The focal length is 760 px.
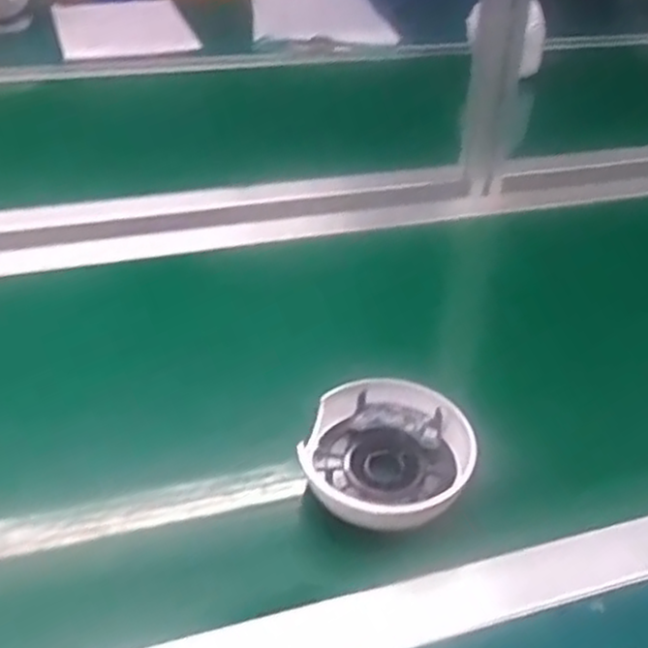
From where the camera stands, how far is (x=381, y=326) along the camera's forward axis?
102.5cm

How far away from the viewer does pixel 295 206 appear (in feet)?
3.15

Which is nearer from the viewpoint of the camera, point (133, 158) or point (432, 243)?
point (432, 243)

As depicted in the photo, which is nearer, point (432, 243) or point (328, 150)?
point (432, 243)

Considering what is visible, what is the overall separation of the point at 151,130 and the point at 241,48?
0.24 meters

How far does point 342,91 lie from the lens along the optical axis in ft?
4.19

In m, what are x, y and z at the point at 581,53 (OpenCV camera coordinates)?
(0.529, -0.555, 1.493)

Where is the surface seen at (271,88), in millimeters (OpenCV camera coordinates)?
(-91, -414, 1313)

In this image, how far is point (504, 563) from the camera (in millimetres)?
523

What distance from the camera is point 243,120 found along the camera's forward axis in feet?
4.45

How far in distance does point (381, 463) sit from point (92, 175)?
1048 mm

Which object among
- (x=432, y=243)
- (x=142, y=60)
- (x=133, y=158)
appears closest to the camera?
(x=432, y=243)

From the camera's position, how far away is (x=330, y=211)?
3.069ft

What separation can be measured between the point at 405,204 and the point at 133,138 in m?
0.68

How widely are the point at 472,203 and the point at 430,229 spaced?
66 millimetres

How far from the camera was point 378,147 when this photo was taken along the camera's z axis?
1314 mm

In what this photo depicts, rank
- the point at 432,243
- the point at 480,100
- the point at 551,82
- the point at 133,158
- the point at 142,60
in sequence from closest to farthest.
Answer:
1. the point at 480,100
2. the point at 432,243
3. the point at 142,60
4. the point at 133,158
5. the point at 551,82

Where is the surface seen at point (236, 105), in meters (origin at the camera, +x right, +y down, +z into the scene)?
(-0.155, -0.393, 1.346)

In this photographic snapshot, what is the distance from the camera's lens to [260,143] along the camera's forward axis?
1377 mm

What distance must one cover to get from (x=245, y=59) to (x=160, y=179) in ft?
0.97

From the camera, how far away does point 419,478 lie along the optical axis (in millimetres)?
534

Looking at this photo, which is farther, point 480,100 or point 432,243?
point 432,243

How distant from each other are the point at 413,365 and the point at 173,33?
707 millimetres
